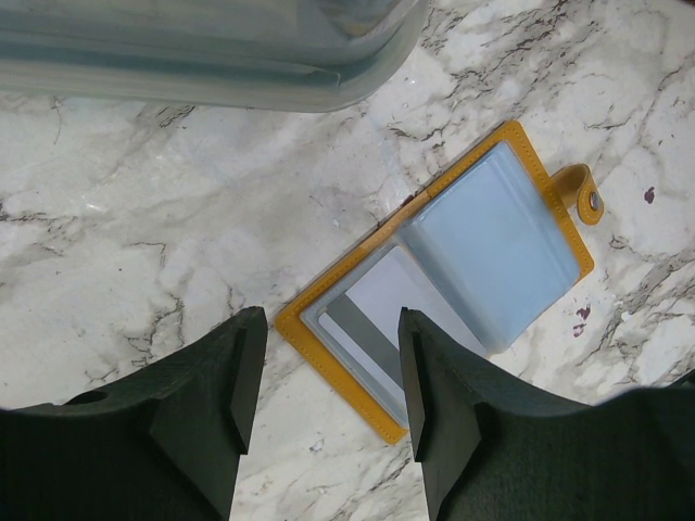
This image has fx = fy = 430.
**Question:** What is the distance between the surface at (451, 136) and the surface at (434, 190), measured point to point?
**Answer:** It comes to 2.8 cm.

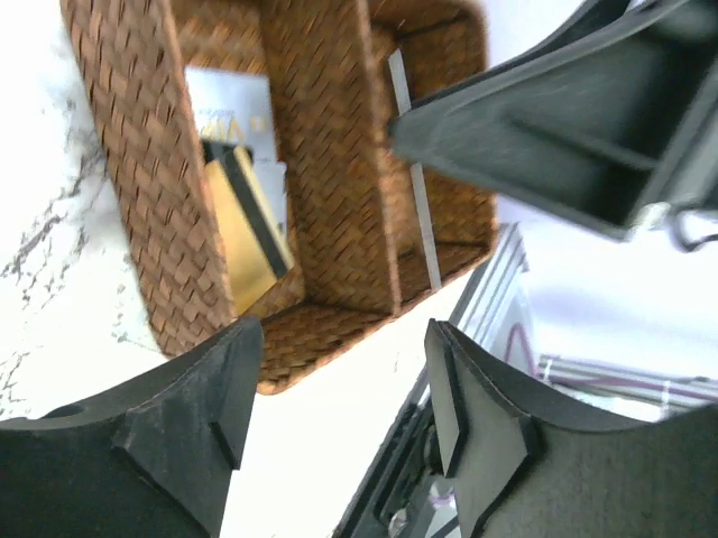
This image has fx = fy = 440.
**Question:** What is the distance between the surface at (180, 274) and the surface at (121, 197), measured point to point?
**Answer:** It comes to 4.8 cm.

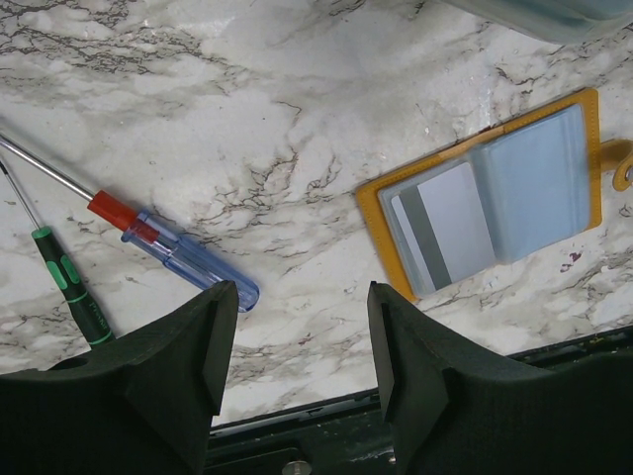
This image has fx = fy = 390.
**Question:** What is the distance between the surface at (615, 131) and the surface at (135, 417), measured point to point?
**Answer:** It comes to 31.2 cm.

